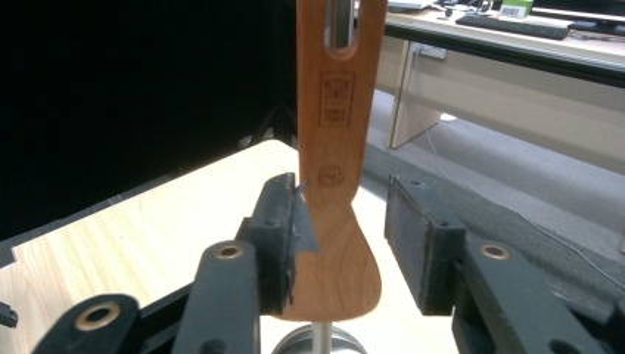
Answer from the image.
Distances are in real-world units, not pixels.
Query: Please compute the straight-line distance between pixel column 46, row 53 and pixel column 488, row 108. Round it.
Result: 6 ft
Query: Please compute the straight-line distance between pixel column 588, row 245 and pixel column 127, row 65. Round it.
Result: 7 ft
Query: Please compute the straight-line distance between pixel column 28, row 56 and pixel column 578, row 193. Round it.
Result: 9 ft
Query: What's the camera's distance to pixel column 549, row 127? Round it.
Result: 5 ft
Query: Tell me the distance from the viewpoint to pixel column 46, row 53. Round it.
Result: 3 ft
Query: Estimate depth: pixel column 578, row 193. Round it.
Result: 6 ft
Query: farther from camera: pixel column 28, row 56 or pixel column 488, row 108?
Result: pixel column 488, row 108
